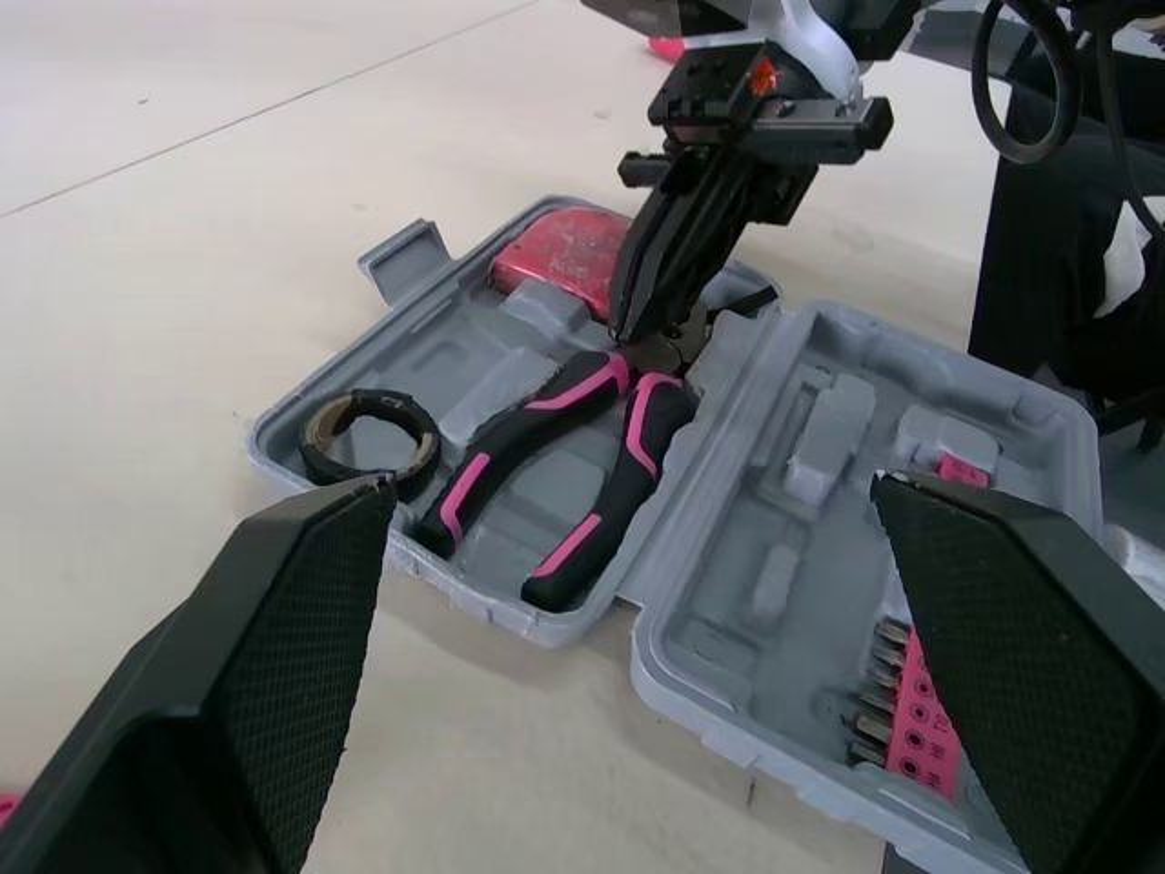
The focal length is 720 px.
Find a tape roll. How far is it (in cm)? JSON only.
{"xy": [428, 439], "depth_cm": 22.8}
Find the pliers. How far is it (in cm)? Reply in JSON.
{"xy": [517, 432], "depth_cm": 23.2}
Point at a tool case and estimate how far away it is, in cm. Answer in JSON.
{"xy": [729, 618], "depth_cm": 20.3}
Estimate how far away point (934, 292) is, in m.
0.364
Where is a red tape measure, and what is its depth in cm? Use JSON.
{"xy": [567, 248], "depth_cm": 30.4}
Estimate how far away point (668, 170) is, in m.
0.250
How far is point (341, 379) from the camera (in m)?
0.240
